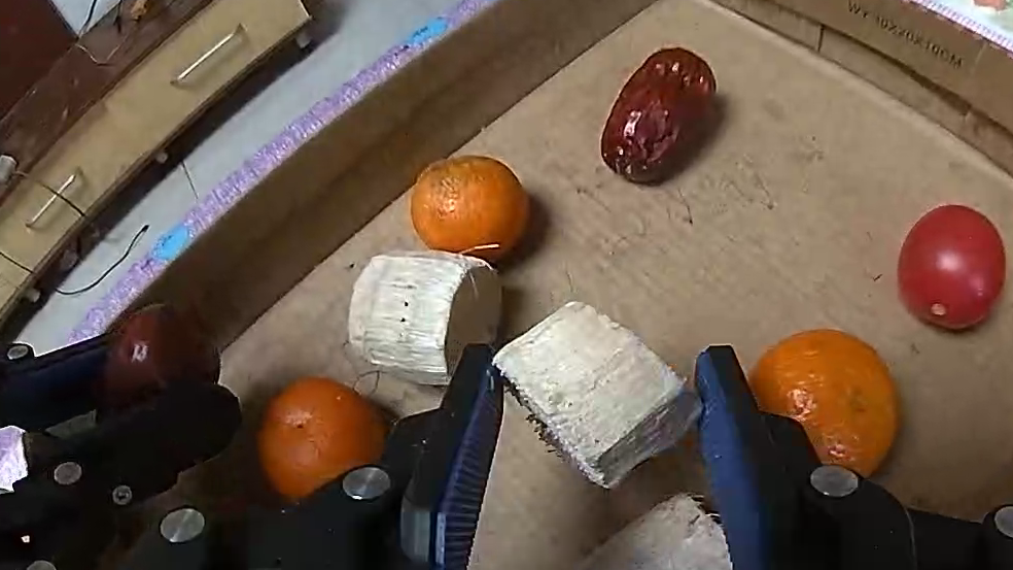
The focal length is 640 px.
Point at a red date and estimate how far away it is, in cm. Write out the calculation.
Position in the image: (661, 130)
Opposite edges: (624, 177), (694, 53)
Size in the image = sqrt((694 - 624)**2 + (177 - 53)**2) = 142 px
Physical size ~ 4.3 cm
Distance = focal length * physical size / size in the image = 640 * 4.3 / 142 = 19.4 cm
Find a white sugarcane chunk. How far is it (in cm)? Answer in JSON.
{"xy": [594, 388], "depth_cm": 10.2}
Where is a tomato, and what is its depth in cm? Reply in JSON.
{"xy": [951, 266], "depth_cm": 13.7}
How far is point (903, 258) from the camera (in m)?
0.149
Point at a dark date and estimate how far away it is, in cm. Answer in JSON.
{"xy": [151, 346], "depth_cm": 11.8}
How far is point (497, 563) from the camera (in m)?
0.133
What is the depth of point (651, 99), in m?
0.181
